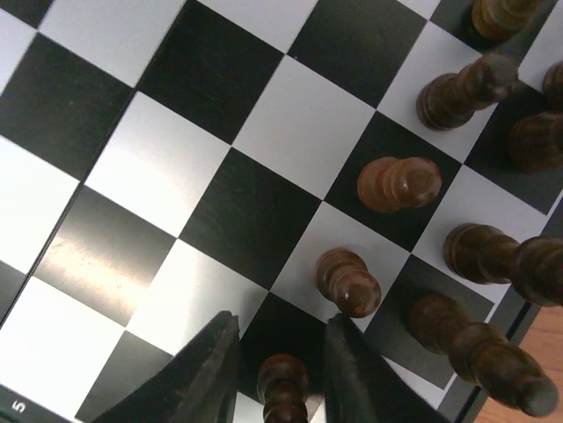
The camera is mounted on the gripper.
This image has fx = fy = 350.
Is point [502, 381] nearer the camera than point [126, 384] is? Return JSON.
Answer: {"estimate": true}
Distance from point [361, 218] to point [97, 69]? I need it in centimeters. Return JSON.
Answer: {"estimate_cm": 8.9}
What distance is point [361, 218] from the camera at? I need it in centimeters. Return JSON.
Answer: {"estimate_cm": 10.4}
distance from camera to point [303, 228]? I need it in centimeters. Return JSON.
Answer: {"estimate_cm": 10.3}
what is distance of point [303, 279] to the camera
I need it in centimeters. Return JSON.
Answer: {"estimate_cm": 10.4}
